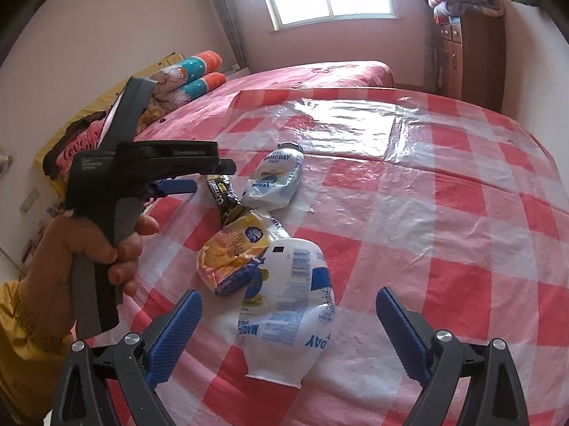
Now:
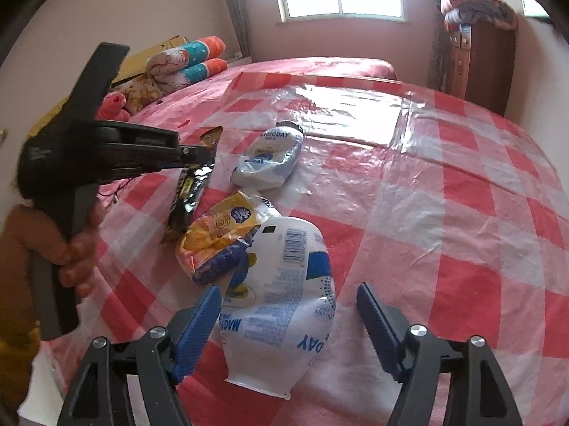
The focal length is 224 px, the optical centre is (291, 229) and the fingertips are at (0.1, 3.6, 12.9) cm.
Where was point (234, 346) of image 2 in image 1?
[253, 347]
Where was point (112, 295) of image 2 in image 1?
[141, 311]
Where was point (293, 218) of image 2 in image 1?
[298, 239]
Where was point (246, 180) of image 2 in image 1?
[255, 202]
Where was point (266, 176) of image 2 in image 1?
[273, 199]
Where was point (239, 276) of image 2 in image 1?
[254, 289]
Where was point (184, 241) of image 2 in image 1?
[204, 257]
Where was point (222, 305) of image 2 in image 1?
[239, 313]
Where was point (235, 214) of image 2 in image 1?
[249, 234]
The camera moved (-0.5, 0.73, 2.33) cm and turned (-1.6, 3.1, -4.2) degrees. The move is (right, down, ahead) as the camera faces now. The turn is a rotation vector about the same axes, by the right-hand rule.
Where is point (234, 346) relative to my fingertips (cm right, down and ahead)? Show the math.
Same point in image 1: (253, 347)
Lens distortion: too large to triangulate
Depth by eye ≈ 9.2 cm
Right of the camera ≈ -2.7 cm
Down from the camera ≈ 5.5 cm
Offset = (right, down, depth) − fingertips = (-2.7, 5.5, 9.2) − (0.1, 3.6, 12.9) = (-2.8, 1.9, -3.7) cm
Would the fingertips close on that exact spot? maybe
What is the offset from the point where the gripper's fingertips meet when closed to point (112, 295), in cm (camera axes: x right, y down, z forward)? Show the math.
Same point in image 1: (141, 311)
Lens distortion: too large to triangulate
Depth by eye ≈ 14.6 cm
Right of the camera ≈ -16.0 cm
Down from the camera ≈ 5.9 cm
Offset = (right, down, depth) − fingertips = (-16.0, 5.9, 14.6) − (0.1, 3.6, 12.9) = (-16.1, 2.3, 1.7) cm
Would the fingertips close on that exact spot? no
